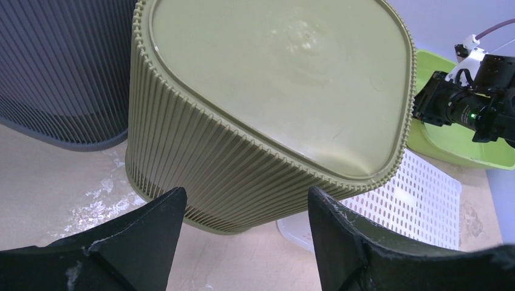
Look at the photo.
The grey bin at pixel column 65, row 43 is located 188 mm from the end effector's fingertips.
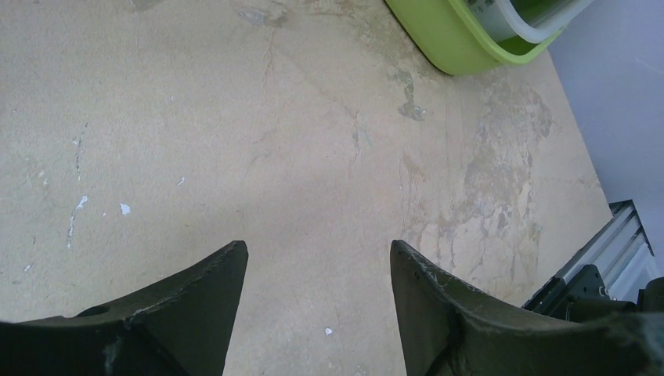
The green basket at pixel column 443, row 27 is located 279 mm from the end effector's fingertips.
